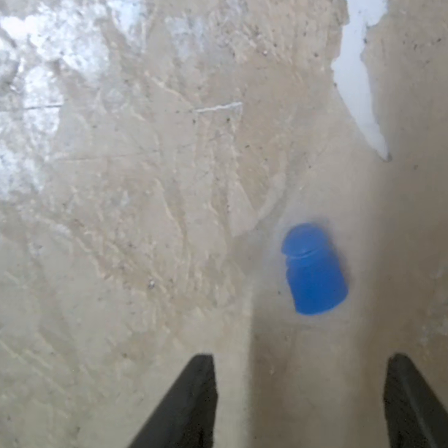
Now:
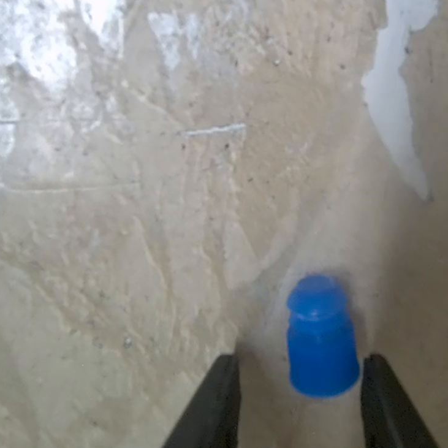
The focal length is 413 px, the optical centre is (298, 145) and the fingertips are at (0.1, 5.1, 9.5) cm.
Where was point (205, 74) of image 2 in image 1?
[210, 64]
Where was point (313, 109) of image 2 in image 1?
[294, 89]
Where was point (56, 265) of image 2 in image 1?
[93, 221]
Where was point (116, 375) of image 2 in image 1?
[142, 313]
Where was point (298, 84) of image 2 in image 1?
[282, 69]
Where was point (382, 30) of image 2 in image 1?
[345, 26]
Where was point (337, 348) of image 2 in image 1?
[321, 274]
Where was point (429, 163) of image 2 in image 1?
[387, 129]
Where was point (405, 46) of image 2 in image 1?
[363, 38]
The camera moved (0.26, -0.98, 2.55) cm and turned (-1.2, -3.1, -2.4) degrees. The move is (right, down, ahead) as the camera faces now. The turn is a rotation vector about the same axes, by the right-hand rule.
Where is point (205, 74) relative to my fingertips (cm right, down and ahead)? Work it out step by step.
Same point in image 1: (210, 64)
Lens distortion: small
With the camera's turn undone = (210, 64) rotated by (1.2, 3.1, 2.4) degrees = (236, 53)
Parallax in x = 236 - 205 = 31 px
Pixels from centre = 236 - 298 = -62 px
Depth = (focal length * move right - pixels from centre * move ahead) / parallax = (413 * 0.26 - (-62) * 2.55) / 31 = (107.38 - (-158.1)) / 31 = 265.48 / 31 = 8.6 cm
Right of the camera = (x - centre x) * depth / focal length = (205 - 298) * 8.6 / 413 = -1.9 cm
Down from the camera = (y - centre y) * depth / focal length = (74 - 145) * 8.6 / 413 = -1.5 cm
From the fingertips = (right, down, depth) - fingertips = (-1.9, -1.5, 8.6) - (0.1, 5.1, 9.5) = (-2.0, -6.6, -0.9) cm
Would the fingertips close on that exact spot? no
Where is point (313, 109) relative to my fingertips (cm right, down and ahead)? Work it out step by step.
Same point in image 1: (294, 89)
Lens distortion: small, but non-square pixels can throw off triangulation
Depth by eye: about 9.2 cm
Right of the camera = (x - centre x) * depth / focal length = (313 - 298) * 9.2 / 413 = 0.3 cm
Down from the camera = (y - centre y) * depth / focal length = (109 - 145) * 9.2 / 413 = -0.8 cm
From the fingertips = (right, down, depth) - fingertips = (0.3, -0.8, 9.2) - (0.1, 5.1, 9.5) = (0.2, -5.9, -0.3) cm
Would the fingertips close on that exact spot? no
